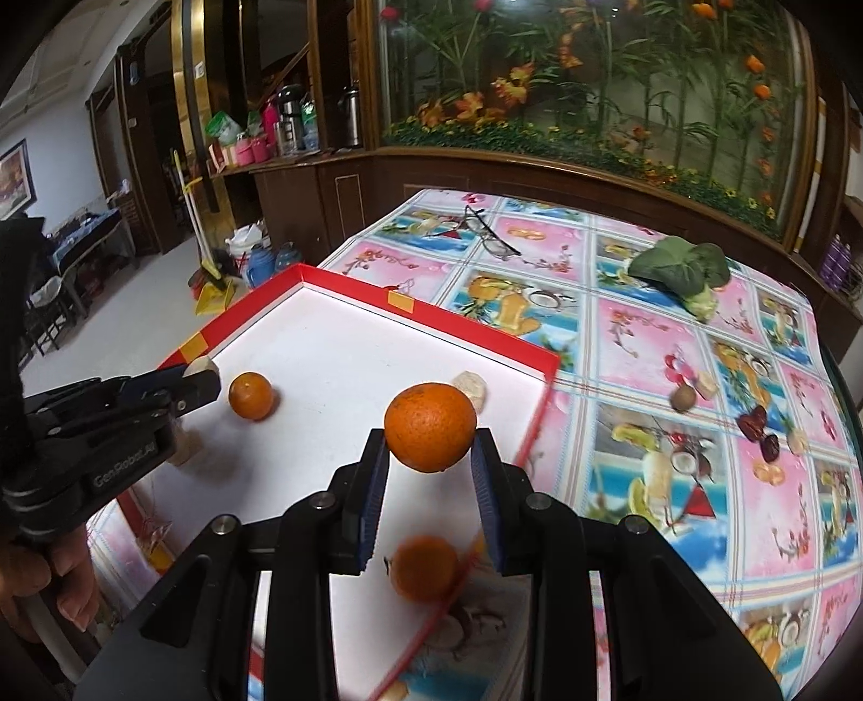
[INFO] the brown round fruit located at [430, 424] physical width: 3.2cm
[INFO] point-to-point distance the orange located at [424, 565]–the brown round fruit located at [430, 424]: 6.5cm
